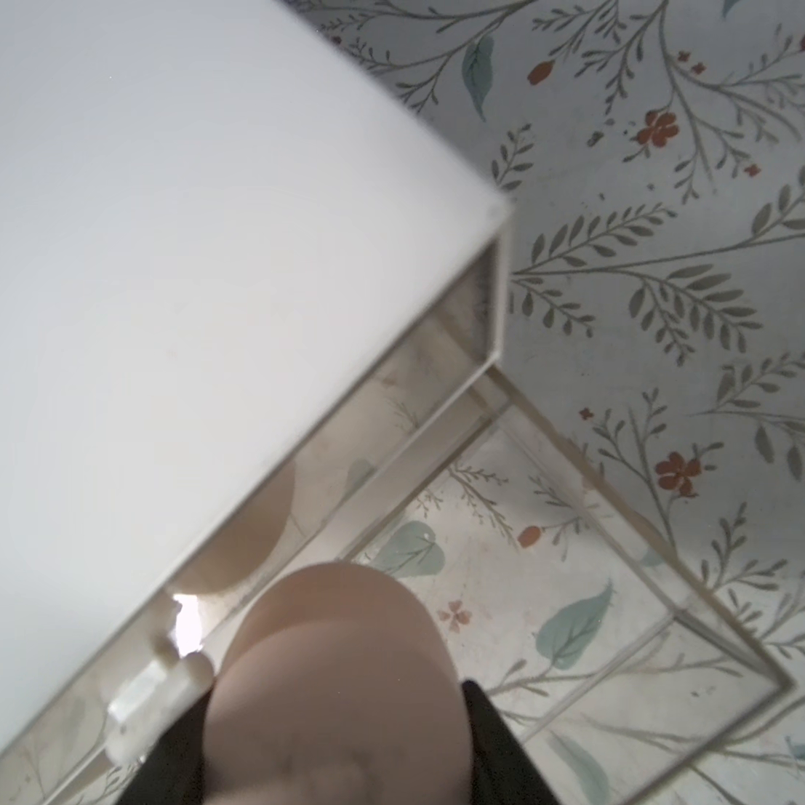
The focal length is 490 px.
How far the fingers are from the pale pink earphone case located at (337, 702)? 27 mm
